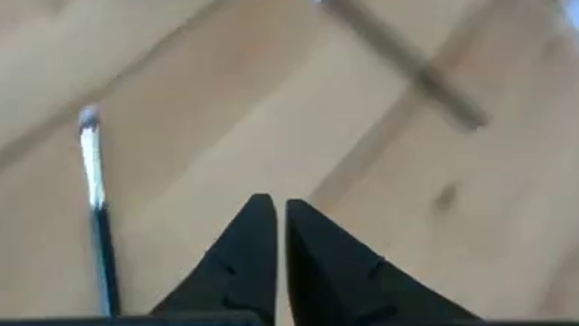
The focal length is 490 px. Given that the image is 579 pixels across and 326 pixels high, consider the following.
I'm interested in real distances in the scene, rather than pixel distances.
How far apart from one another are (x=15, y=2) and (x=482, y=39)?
9.28 inches

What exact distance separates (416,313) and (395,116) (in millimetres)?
182

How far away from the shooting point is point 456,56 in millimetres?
264

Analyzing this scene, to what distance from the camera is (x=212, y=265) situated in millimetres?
73

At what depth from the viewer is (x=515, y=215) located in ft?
0.796

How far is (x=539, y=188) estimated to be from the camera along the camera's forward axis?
254 mm

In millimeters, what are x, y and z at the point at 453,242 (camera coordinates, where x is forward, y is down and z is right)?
(226, 35, 72)

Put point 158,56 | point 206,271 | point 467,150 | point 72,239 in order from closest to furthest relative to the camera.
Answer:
point 206,271 < point 72,239 < point 158,56 < point 467,150

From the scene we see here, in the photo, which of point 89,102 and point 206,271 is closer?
point 206,271

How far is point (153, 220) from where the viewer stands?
181 mm

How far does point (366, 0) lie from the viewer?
255mm

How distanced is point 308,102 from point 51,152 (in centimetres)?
11.1

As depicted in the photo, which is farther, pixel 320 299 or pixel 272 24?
pixel 272 24

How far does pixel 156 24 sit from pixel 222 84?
0.131 ft

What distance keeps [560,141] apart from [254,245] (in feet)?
0.794

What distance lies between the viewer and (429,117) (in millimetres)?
244

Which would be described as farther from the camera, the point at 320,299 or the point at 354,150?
the point at 354,150

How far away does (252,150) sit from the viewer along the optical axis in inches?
8.06

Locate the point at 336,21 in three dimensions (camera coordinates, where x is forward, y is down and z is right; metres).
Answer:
(0.243, -0.071, 0.023)

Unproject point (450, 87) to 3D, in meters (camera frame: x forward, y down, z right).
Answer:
(0.255, -0.039, 0.082)

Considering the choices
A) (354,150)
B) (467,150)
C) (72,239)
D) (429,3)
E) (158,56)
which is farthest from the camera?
(429,3)

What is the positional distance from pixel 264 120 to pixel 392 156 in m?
0.062

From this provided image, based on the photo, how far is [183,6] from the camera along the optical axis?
21.4cm
